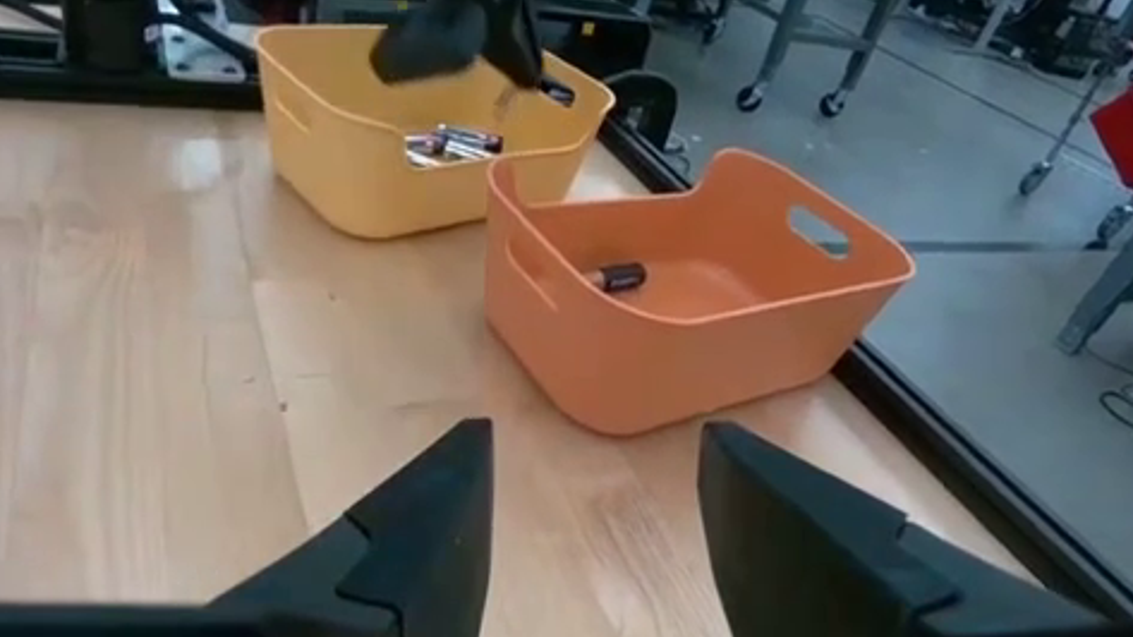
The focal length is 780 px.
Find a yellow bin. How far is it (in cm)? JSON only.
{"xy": [343, 118], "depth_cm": 39.8}
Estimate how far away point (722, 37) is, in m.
4.62
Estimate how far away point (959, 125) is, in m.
4.27
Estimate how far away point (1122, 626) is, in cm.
4.1
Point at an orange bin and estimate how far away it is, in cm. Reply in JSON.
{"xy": [722, 235], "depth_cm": 48.1}
